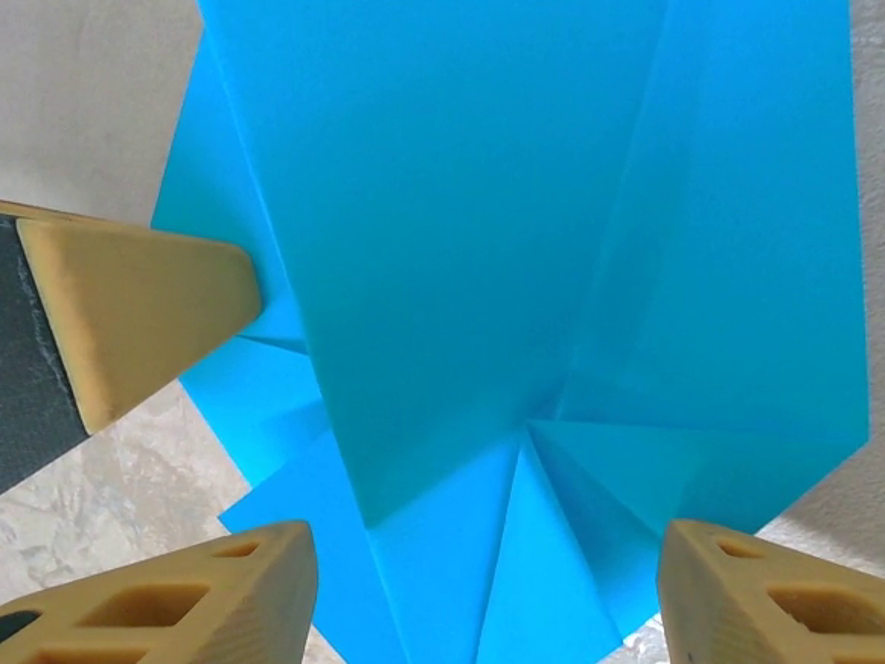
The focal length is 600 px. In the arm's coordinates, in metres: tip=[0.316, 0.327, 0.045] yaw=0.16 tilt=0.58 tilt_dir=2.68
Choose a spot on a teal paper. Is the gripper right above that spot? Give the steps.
Teal paper: at (539, 206)
Going straight down, the gripper lands at: (530, 509)
Offset right in the image ≈ 0.004 m
Offset up in the image ≈ 0.052 m
Image right, in the arm's axes = (cos(yaw), sin(yaw)) = (cos(0.16), sin(0.16)) = (0.987, 0.159)
Image up, in the arm's axes = (-sin(yaw), cos(yaw)) = (-0.159, 0.987)
Move = offset right × image right + offset up × image up = 0.004 × (0.987, 0.159) + 0.052 × (-0.159, 0.987) = (-0.004, 0.052) m
New position = tip + move = (0.316, 0.327) + (-0.004, 0.052) = (0.312, 0.379) m
Length of the move = √((-0.004)² + 0.052²) = 0.052 m
Lined up (within 0.02 m)? 0.052 ≥ 0.02, so no
